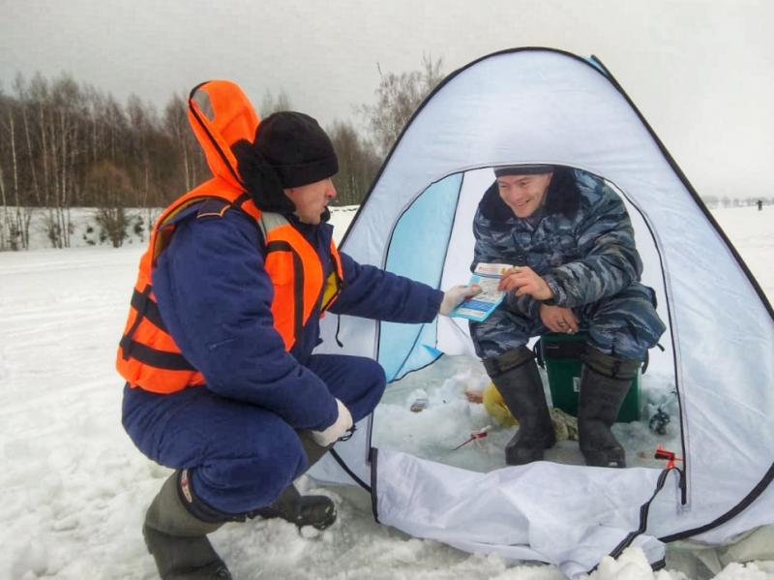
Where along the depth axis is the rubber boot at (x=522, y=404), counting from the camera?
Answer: Measured from the camera, the rubber boot at (x=522, y=404) is 2.10 m away.
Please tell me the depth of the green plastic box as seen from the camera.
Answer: The photo places the green plastic box at a depth of 2.34 m.
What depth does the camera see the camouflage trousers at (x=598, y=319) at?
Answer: The camouflage trousers at (x=598, y=319) appear at a camera distance of 2.06 m.
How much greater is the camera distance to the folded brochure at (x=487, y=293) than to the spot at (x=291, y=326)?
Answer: Taking the spot at (x=291, y=326) as the reference, the folded brochure at (x=487, y=293) is farther away by 0.42 m.
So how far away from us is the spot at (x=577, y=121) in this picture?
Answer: The range from the camera to the spot at (x=577, y=121) is 1.82 m.
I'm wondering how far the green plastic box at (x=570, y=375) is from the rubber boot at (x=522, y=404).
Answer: The distance of the rubber boot at (x=522, y=404) from the green plastic box at (x=570, y=375) is about 0.33 m.
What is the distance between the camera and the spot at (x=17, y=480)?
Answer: The spot at (x=17, y=480) lies at roughly 1.97 m from the camera.
